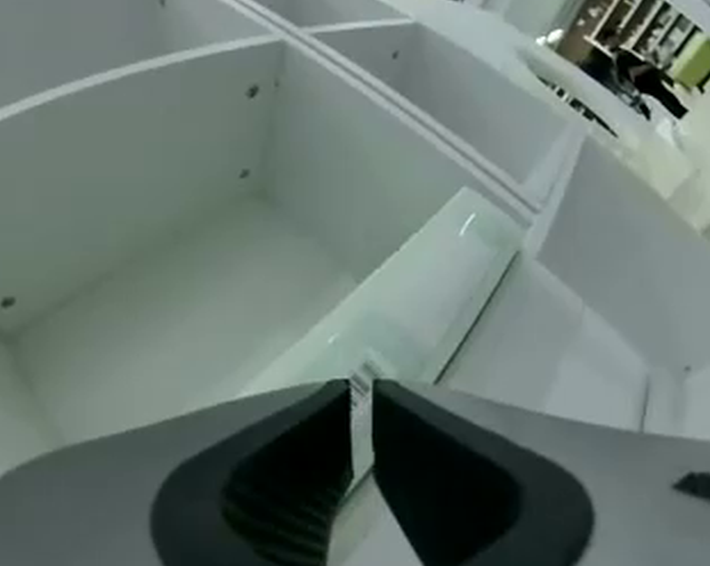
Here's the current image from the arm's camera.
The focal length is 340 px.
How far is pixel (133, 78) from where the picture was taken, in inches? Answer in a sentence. Relative to the camera, pixel (133, 78) sits at a depth of 8.3 in.
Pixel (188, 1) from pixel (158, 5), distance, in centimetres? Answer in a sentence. From pixel (188, 1) to pixel (158, 5) it is 10.3 cm.
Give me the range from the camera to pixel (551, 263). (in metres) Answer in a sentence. Pixel (551, 263) appears at a camera distance of 0.597 m.
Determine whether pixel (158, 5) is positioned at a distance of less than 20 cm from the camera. no
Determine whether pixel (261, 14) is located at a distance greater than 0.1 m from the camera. yes
